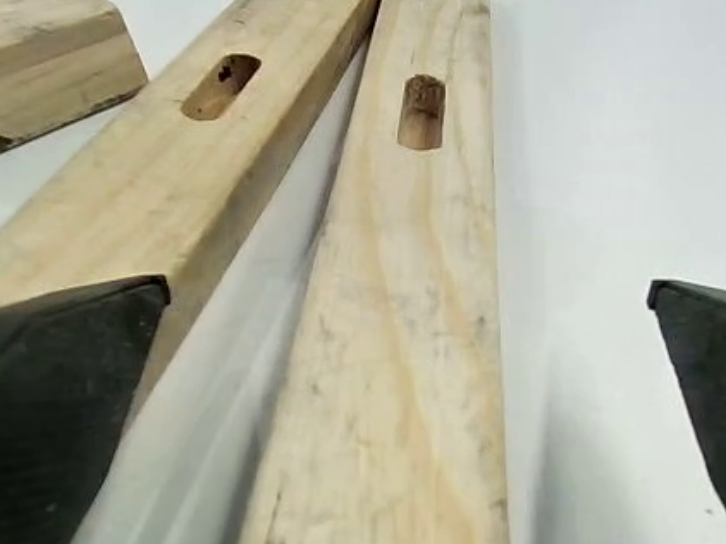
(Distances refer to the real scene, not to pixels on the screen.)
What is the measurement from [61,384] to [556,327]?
9.2 cm

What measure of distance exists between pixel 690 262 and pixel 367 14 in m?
0.130

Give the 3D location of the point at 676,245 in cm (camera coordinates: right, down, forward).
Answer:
(8.4, -0.7, 13.2)

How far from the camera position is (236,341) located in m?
0.116

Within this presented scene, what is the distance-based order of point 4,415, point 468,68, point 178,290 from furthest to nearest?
point 468,68 → point 178,290 → point 4,415

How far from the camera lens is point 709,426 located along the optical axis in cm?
7.8

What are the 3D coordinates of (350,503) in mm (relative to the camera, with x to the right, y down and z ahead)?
(-2, 31, 72)

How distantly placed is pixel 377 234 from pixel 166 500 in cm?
5.9

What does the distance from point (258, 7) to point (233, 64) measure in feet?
0.098

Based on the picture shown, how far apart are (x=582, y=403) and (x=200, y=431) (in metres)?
0.075

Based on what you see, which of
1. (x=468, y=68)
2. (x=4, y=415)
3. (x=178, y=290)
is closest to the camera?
(x=4, y=415)

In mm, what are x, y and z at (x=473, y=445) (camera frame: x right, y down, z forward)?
(16, 25, 76)

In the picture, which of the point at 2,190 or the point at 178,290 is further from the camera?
the point at 2,190

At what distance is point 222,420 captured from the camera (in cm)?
10.4

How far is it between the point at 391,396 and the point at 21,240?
80 mm

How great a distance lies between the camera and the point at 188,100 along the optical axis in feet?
0.445

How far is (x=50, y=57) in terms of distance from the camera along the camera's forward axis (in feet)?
0.493

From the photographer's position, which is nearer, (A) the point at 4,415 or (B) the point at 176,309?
(A) the point at 4,415

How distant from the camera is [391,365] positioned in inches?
3.33

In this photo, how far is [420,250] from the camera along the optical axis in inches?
3.95

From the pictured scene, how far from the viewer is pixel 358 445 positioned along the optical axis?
3.02 inches

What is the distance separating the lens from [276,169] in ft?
0.459

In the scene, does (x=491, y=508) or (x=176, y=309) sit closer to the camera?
(x=491, y=508)
